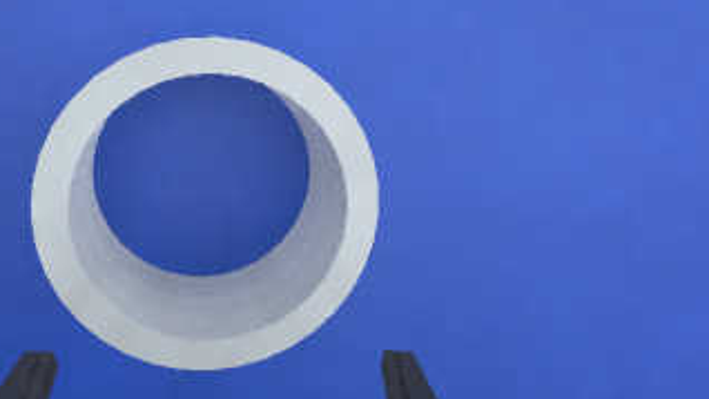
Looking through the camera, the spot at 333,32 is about 200 mm away.
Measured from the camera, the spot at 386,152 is 218 mm away.
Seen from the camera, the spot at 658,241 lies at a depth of 264 mm.
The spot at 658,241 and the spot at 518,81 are 96 mm apart.
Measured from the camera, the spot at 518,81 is 226 mm away.
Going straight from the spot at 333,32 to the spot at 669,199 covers 156 mm.
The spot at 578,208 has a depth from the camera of 248 mm.
